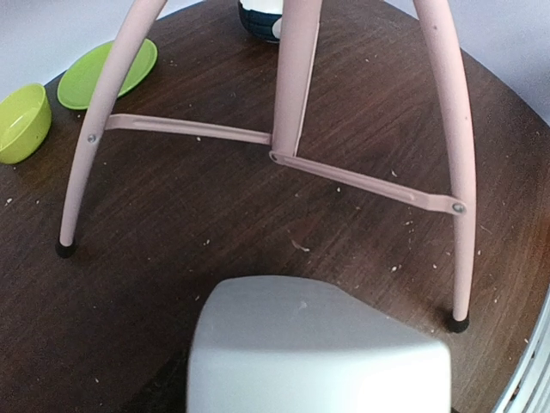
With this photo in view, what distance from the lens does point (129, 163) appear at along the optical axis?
269mm

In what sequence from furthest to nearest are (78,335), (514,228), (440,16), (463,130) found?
(514,228) → (78,335) → (463,130) → (440,16)

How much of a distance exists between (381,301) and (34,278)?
33.3cm

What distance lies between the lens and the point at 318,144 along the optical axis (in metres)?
0.29

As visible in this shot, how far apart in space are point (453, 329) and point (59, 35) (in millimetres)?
638

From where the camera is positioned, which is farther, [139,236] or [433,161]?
[433,161]

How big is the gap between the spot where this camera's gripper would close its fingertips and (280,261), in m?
0.15

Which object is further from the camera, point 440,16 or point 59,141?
point 59,141

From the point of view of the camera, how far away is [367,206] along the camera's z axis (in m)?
0.27

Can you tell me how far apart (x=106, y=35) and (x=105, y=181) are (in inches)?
12.24

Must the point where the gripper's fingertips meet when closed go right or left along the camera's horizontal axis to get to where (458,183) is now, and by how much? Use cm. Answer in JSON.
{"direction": "right", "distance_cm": 8.6}

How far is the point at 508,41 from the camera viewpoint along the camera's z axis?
0.37 meters

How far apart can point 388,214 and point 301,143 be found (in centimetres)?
11.3

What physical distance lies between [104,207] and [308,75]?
0.22 metres

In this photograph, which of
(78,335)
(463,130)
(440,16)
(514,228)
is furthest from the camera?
(514,228)

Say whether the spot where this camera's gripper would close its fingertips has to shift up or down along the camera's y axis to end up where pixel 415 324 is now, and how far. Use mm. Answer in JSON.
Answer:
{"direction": "down", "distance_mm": 43}

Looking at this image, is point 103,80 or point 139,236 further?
point 139,236

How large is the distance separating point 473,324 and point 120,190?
0.37m

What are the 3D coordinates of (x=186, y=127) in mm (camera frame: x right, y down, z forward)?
(-64, -58, 180)

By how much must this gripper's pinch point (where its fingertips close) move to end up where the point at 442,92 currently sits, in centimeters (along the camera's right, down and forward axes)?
(6.4, -10.3, 0.6)

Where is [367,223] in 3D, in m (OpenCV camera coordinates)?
(0.079, 0.007, 0.261)

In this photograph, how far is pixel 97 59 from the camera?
0.32 m

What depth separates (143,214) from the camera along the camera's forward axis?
0.25 m

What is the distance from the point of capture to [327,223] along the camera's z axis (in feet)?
0.84

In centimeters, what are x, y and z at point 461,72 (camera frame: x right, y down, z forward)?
(7.1, -5.7, 9.1)

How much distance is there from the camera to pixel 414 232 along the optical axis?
0.853 feet

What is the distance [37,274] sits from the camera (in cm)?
21.2
